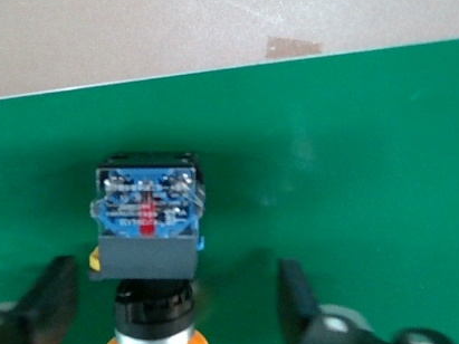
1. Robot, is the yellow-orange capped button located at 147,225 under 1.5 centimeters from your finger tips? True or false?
false
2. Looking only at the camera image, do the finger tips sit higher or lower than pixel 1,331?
higher
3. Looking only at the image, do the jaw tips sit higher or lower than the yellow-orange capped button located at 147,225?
lower
